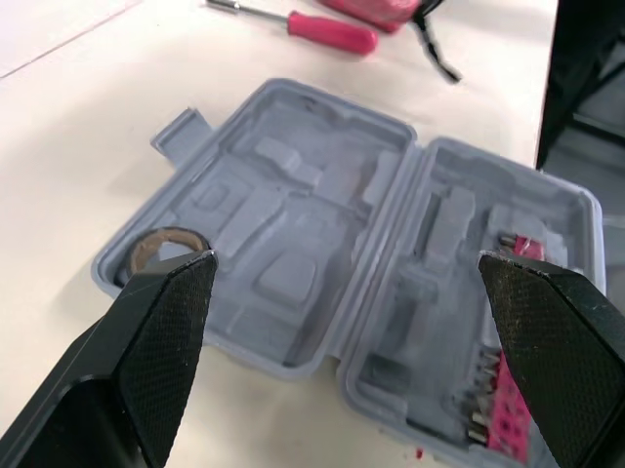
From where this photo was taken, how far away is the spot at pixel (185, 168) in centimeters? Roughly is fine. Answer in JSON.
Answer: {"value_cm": 23}
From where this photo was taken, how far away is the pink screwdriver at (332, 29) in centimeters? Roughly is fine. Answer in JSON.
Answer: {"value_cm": 35}
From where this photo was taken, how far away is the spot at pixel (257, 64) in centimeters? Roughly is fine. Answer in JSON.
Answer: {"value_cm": 33}
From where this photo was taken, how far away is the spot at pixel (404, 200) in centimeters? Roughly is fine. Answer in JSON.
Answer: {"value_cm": 24}
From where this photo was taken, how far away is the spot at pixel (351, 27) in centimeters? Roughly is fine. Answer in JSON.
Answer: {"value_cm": 34}
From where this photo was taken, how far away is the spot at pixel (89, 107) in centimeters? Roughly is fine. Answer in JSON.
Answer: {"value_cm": 28}
